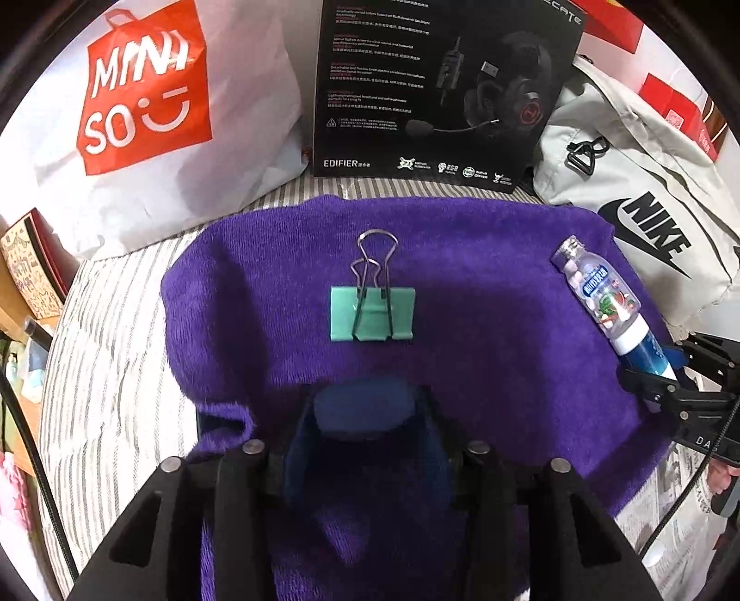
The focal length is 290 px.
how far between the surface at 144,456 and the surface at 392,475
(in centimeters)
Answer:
12.7 cm.
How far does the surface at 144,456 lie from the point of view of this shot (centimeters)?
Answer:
10.2 cm.
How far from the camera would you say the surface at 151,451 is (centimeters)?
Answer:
10.4 cm.
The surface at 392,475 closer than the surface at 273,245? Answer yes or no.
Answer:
Yes.
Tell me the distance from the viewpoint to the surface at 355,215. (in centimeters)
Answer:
15.3 cm.
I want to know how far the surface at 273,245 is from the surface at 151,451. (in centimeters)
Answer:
13.0 cm.
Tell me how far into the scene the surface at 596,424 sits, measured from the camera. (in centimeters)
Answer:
12.8 cm.
